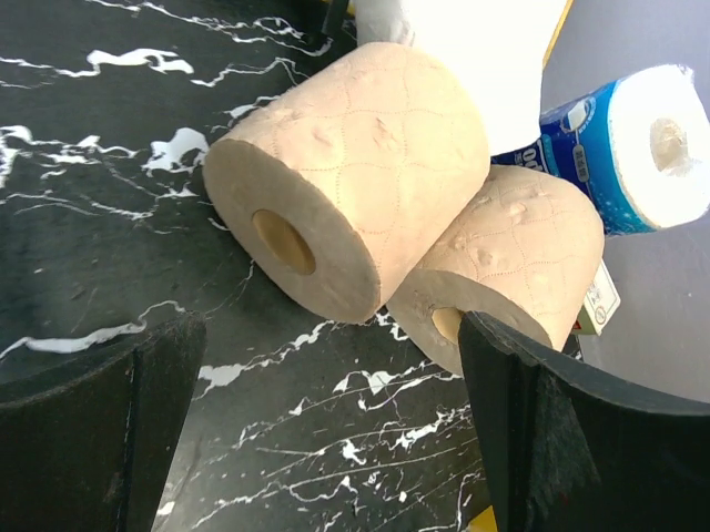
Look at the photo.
- One person says the white roll @ (492, 43) is left of the tan roll @ (338, 182) in the camera view; another says right. Which word did the mistaken person use: right or left?
1) left
2) right
- 1
- Seen by the camera, which item is not farther right, the tan roll @ (338, 182) or the white roll @ (492, 43)?
1) the tan roll
2) the white roll
- 1
